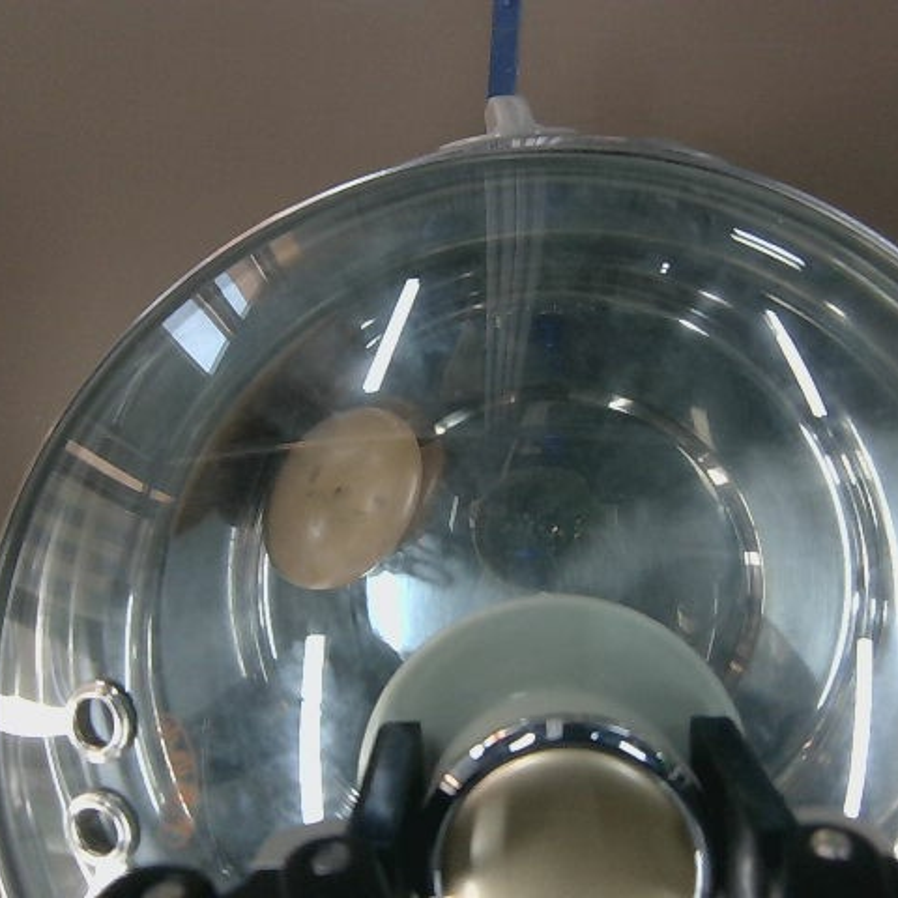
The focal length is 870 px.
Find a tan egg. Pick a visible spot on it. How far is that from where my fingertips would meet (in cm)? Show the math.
Where the fingertips would meet: at (552, 762), depth ≈ 16.0 cm
Tan egg: at (348, 481), depth ≈ 23.2 cm
Ahead = object depth − fingertip depth = 23.2 − 16.0 = 7.2 cm
Right of the fingertips ≈ -4.9 cm
Down from the fingertips ≈ -4.9 cm
Distance = √(ahead² + right² + down²) = √(7.2² + (-4.9)² + (-4.9)²) = 10.0 cm
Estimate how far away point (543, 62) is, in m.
0.311
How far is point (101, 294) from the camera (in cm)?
32.7
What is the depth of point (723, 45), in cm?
30.7
